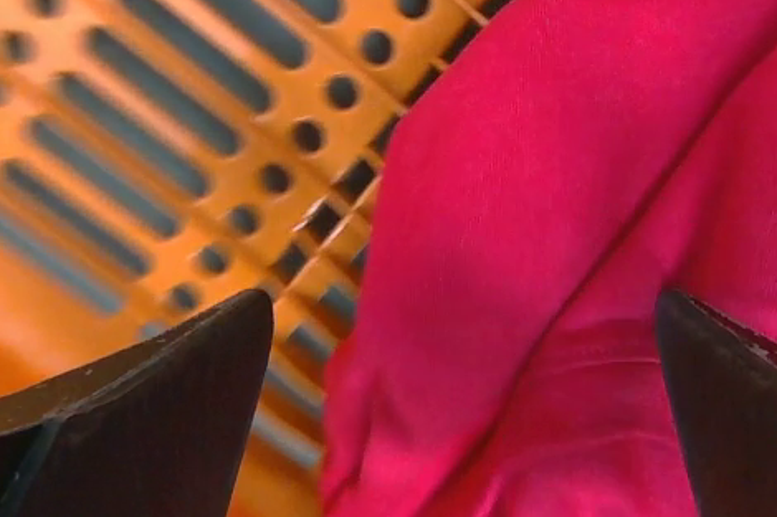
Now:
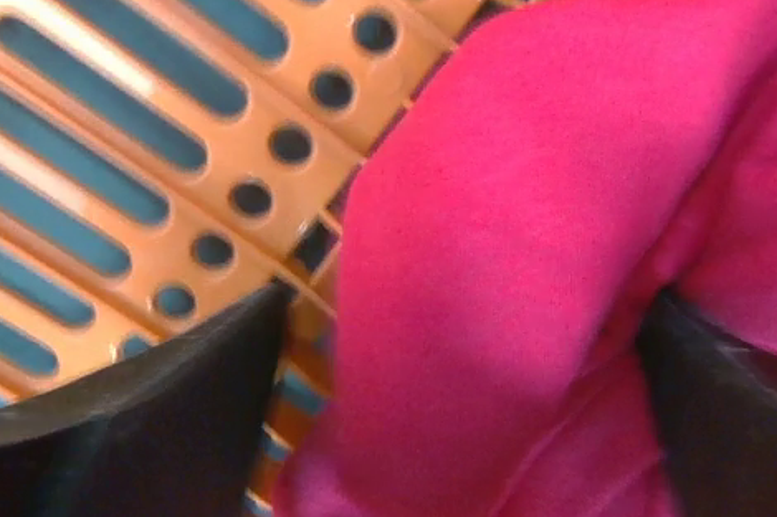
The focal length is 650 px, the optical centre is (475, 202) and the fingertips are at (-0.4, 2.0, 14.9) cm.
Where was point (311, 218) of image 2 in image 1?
[356, 155]
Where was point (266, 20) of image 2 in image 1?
out of view
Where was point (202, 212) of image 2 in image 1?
[269, 146]
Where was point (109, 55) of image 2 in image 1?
[204, 15]
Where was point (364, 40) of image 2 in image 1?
[404, 8]
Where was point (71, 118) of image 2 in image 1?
[170, 65]
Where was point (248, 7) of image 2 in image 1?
out of view
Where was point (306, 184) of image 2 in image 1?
[353, 125]
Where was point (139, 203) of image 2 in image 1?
[220, 137]
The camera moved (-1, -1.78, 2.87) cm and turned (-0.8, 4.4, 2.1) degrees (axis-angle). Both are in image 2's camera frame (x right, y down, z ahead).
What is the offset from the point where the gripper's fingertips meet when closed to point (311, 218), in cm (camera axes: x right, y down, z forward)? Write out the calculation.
Match in image 1: (356, 155)
Lens distortion: small
Corrected for the turn = (356, 155) rotated by (0.8, -4.4, -2.1) degrees = (302, 150)
Disparity in y = 150 - 218 = -68 px
Pixels from centre = 150 - 202 = -52 px
Depth = (focal length * move down - pixels from centre * move ahead) / disparity = (650 * (-1.78) - (-52) * 2.87) / (-68) = (-1157 - (-149.24)) / (-68) = -1007.76 / (-68) = 14.8 cm
Right of the camera = (x - centre x) * depth / focal length = (311 - 475) * 14.8 / 650 = -3.7 cm
Down from the camera = (y - centre y) * depth / focal length = (218 - 202) * 14.8 / 650 = 0.4 cm
Offset = (right, down, depth) - fingertips = (-3.7, 0.4, 14.8) - (-0.4, 2.0, 14.9) = (-3.3, -1.6, -0.1) cm
Between the fingers? maybe
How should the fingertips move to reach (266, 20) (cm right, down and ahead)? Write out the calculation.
Match in image 1: out of view, so can't triangulate
Depth by eye ≈ 13.6 cm
Right of the camera = (x - centre x) * depth / focal length = (266 - 475) * 13.6 / 650 = -4.4 cm
Down from the camera = (y - centre y) * depth / focal length = (20 - 202) * 13.6 / 650 = -3.8 cm
Offset = (right, down, depth) - fingertips = (-4.4, -3.8, 13.6) - (-0.4, 2.0, 14.9) = (-4.0, -5.8, -1.3) cm
Between the fingers? no
